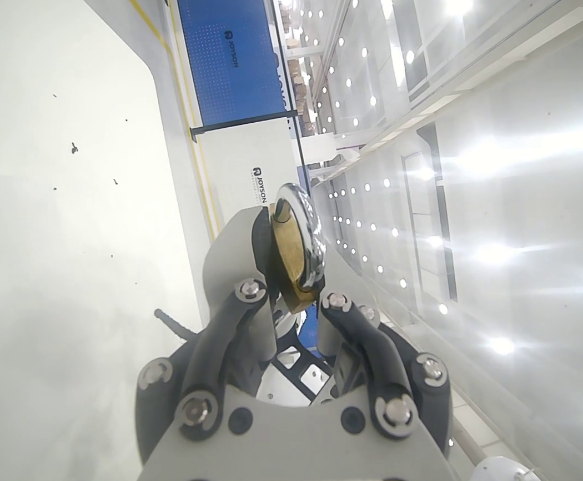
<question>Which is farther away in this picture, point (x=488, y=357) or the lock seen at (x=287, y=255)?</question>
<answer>Point (x=488, y=357)</answer>
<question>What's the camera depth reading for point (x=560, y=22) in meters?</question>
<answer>2.31 meters</answer>
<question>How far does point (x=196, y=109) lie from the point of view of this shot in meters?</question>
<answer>2.80 meters</answer>
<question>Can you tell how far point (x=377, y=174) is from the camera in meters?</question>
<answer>6.11 meters</answer>
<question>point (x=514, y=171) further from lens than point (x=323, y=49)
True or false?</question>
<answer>False</answer>
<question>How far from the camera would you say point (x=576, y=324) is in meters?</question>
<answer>3.03 meters</answer>
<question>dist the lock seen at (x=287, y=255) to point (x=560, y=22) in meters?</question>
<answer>4.26 meters</answer>
